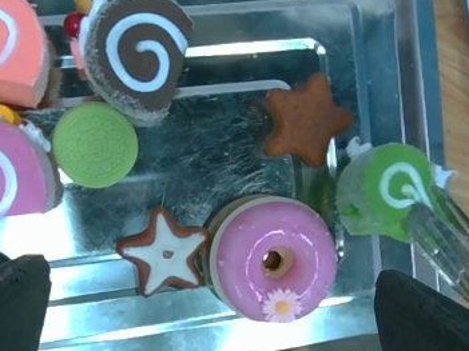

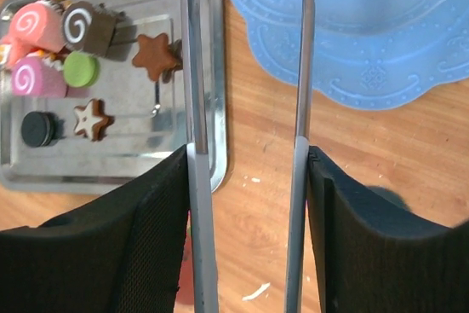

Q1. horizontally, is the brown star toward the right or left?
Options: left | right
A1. left

